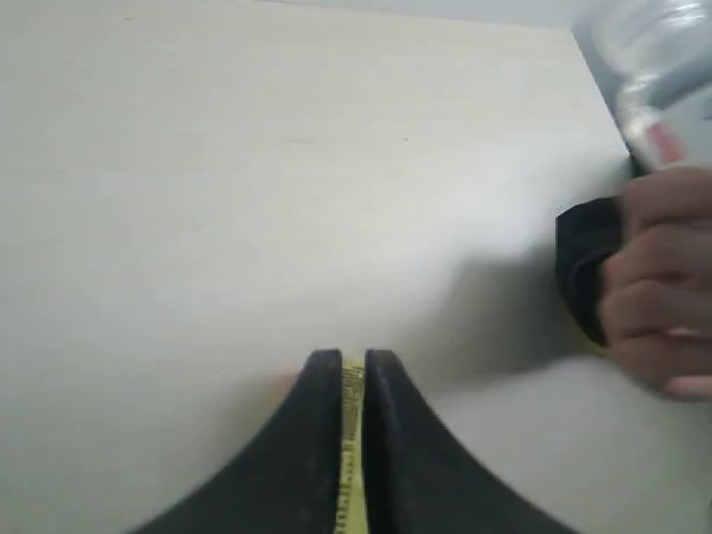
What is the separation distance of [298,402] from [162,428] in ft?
0.943

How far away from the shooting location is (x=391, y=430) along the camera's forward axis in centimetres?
9.9

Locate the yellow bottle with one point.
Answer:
[351, 449]

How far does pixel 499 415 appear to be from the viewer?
1.575 ft

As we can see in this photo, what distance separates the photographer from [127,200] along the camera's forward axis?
1.242ft

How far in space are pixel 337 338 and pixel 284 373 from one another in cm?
5.1

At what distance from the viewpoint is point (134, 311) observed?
0.360 m

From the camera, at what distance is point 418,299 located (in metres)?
0.476

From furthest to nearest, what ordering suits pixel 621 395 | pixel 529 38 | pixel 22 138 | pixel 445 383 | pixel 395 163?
pixel 529 38 → pixel 621 395 → pixel 395 163 → pixel 445 383 → pixel 22 138

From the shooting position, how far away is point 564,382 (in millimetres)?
530

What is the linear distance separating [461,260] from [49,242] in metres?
0.332

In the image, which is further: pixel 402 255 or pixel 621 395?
pixel 621 395

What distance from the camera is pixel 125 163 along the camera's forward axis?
1.264 feet

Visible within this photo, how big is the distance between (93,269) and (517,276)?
1.225 ft

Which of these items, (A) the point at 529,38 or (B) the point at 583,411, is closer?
(B) the point at 583,411

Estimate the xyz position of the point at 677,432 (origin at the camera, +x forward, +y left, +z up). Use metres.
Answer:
(0.586, -0.328, -0.168)

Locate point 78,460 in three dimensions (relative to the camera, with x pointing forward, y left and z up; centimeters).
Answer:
(32.2, 15.6, -10.9)

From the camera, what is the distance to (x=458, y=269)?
50.9cm
